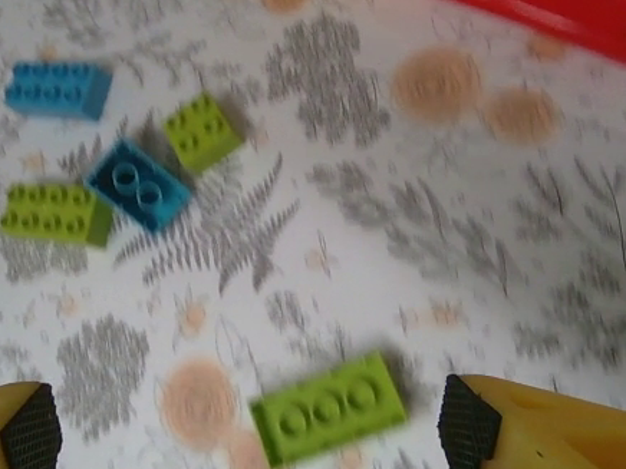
Operator: Would light from a torch held at the lime green brick at (303, 420) have to travel left or right across the picture to reach the blue lego at (125, 178)?
Robot: left
Operator: Suppose a pointer is wrongly resting on the lime green brick at (303, 420) instead of the blue lego at (125, 178). To fix it, should it slide left or right in the picture?
Robot: left
